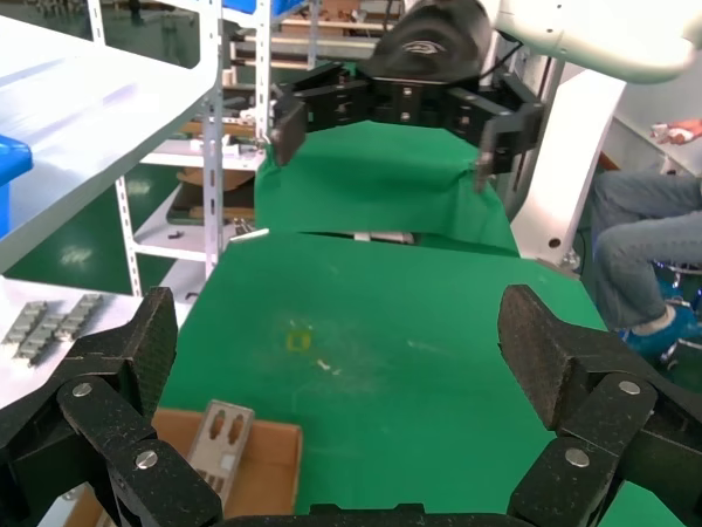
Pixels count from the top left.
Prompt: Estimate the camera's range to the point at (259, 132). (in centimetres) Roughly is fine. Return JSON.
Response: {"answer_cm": 148}

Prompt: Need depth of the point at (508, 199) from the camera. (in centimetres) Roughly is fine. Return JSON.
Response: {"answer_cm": 202}

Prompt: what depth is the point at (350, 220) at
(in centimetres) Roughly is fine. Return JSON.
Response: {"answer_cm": 146}

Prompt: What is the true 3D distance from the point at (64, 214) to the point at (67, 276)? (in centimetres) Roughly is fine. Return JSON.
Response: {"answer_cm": 185}

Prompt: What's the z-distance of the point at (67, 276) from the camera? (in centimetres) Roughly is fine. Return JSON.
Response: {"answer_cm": 198}

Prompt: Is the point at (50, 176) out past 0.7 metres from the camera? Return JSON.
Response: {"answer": false}

